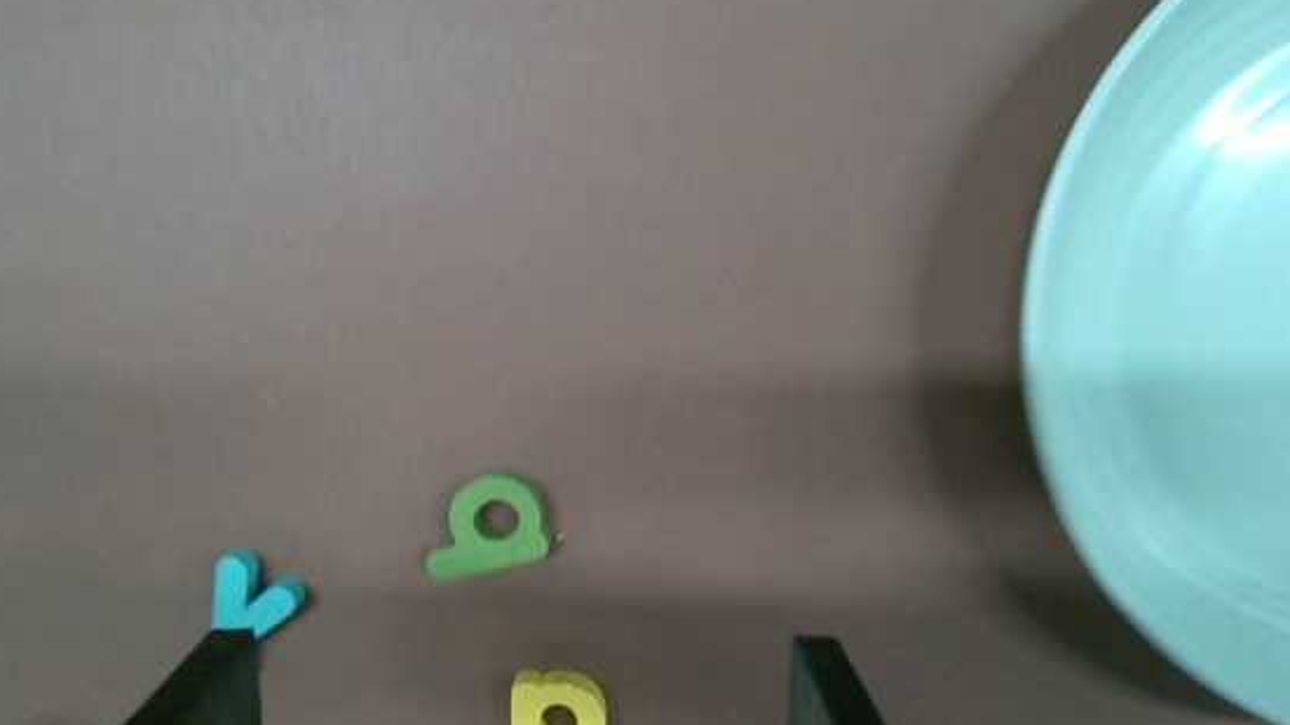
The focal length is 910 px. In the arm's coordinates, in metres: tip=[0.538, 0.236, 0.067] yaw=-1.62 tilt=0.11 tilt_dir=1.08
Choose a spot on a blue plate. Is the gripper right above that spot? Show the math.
Blue plate: pixel (1183, 254)
Spot straight below the gripper: (576, 535)
Gap right in the picture: about 0.145 m
Gap up in the picture: about 0.071 m
Picture right, in the arm's axes = (cos(yaw), sin(yaw)) = (cos(-1.62), sin(-1.62)) = (-0.049, -0.999)
Picture up, in the arm's axes = (-sin(yaw), cos(yaw)) = (0.999, -0.049)
Move = gap right * picture right + gap up * picture up = 0.145 * (-0.049, -0.999) + 0.071 * (0.999, -0.049) = (0.064, -0.148) m
Target = tip + move = (0.538, 0.236) + (0.064, -0.148) = (0.602, 0.088) m
Length of the move = sqrt(0.064^2 + (-0.148)^2) = 0.161 m
Lined up (within 0.02 m)? 0.161 >= 0.02, so no
